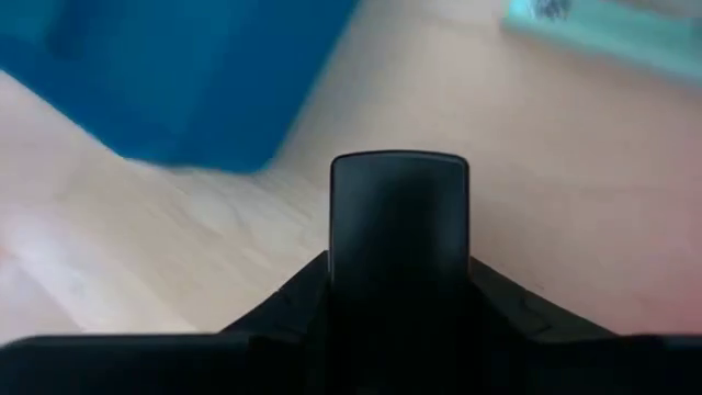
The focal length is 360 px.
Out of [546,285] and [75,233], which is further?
[75,233]

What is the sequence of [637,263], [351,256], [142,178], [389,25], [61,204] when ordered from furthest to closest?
[61,204] > [142,178] > [389,25] > [637,263] > [351,256]

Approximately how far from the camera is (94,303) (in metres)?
0.207

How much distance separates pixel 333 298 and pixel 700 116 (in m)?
0.146

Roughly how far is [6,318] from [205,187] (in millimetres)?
174

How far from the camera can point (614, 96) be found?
13.5cm

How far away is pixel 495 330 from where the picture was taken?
6.7cm

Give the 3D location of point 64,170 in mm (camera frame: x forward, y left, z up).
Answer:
(237, 195, 20)

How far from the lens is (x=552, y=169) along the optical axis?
13.8cm

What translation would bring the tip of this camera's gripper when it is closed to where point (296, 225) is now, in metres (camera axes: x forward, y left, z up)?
(0.063, 0.037, 0.006)

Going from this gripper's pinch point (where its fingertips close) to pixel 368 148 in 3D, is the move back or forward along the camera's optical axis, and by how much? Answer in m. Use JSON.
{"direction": "forward", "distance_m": 0.058}

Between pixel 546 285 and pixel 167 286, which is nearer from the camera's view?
pixel 546 285

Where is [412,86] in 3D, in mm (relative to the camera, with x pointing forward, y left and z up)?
(164, -29, 53)

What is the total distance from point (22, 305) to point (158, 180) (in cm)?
13.1

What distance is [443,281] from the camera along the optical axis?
73 millimetres

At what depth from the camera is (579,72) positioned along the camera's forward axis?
14.1 centimetres

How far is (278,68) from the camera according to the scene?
0.146m

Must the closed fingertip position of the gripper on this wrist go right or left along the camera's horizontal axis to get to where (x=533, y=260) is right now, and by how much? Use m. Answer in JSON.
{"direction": "right", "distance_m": 0.059}

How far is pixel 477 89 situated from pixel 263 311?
0.133m

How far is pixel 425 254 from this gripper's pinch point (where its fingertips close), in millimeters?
37

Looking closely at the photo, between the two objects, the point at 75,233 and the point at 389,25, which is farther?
the point at 75,233

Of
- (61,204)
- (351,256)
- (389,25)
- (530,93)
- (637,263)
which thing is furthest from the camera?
(61,204)

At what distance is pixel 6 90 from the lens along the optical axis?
0.276m

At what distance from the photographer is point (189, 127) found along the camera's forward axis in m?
0.122

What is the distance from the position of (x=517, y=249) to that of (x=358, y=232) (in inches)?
3.56

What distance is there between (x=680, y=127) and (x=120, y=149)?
203 millimetres

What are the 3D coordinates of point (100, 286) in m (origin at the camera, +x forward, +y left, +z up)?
(0.208, 0.149, -0.052)
